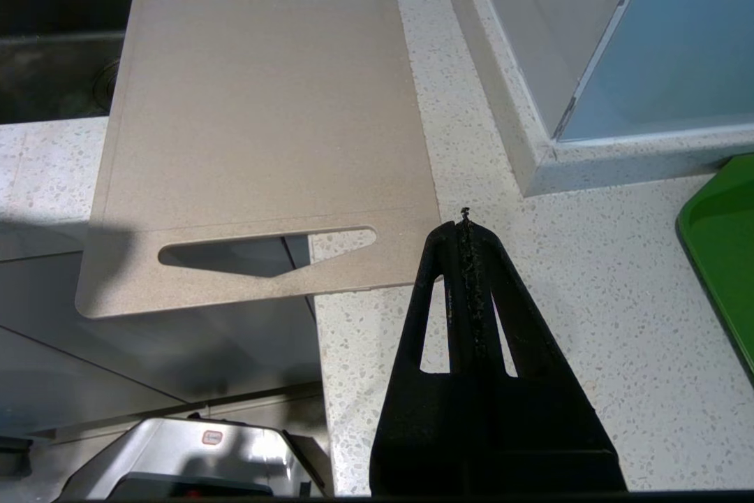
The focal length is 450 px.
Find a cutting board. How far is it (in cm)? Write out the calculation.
Location: (266, 144)
Edge pixels: (102, 158), (427, 158)
Apparent size = 427 - 102 = 325 px
Physical size ≈ 25.3 cm
Depth = focal length * physical size / apparent size = 450 * 25.3 / 325 = 35.0 cm
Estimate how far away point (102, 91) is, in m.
0.635
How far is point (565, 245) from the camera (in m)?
0.345
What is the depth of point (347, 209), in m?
0.341
